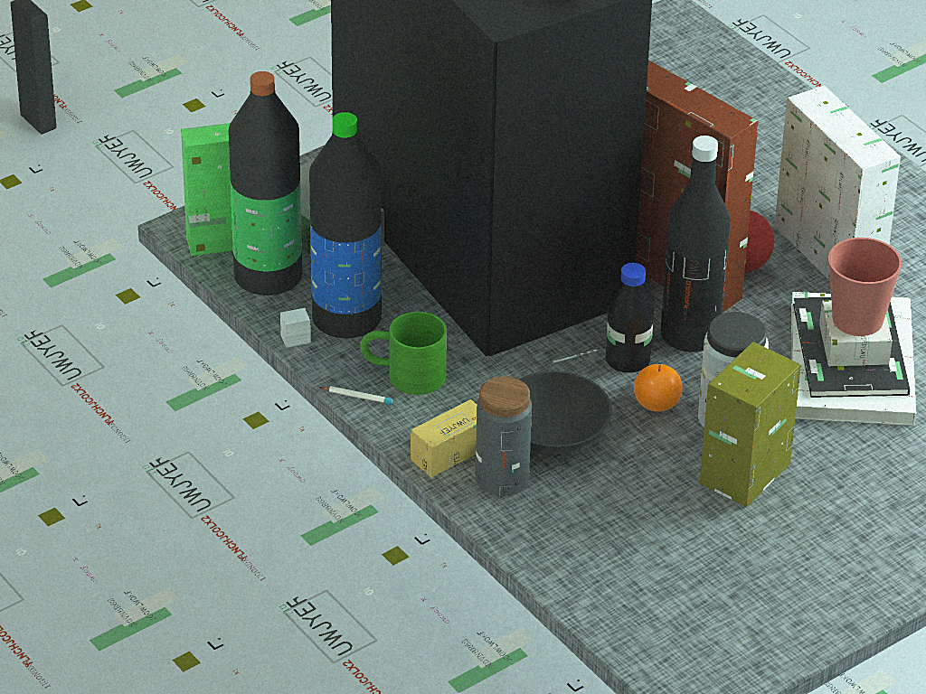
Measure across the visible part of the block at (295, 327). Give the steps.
Real span ≈ 4.5 cm
Endpoints: (292, 310), (298, 344)
Span in the image = √((298 − 292)² + (344 − 310)²) = 35 px
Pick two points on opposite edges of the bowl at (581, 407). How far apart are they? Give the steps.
Real span ≈ 10.1 cm
Endpoints: (532, 416), (610, 402)
Span in the image = √((610 − 532)² + (416 − 402)²) = 79 px
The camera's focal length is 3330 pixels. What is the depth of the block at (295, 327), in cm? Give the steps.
Distance = focal length × real span / span in the image = 3330 × 4.5 / 35 = 428.1 cm
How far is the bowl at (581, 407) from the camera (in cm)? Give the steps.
Distance = focal length × real span / span in the image = 3330 × 10.1 / 79 = 425.7 cm
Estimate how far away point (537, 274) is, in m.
4.12
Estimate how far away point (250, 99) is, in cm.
409.2
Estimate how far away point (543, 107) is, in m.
3.95
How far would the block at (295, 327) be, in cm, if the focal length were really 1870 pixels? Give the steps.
Distance = focal length × real span / span in the image = 1870 × 4.5 / 35 = 240.4 cm
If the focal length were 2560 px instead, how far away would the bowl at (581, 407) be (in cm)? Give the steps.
Distance = focal length × real span / span in the image = 2560 × 10.1 / 79 = 327.3 cm
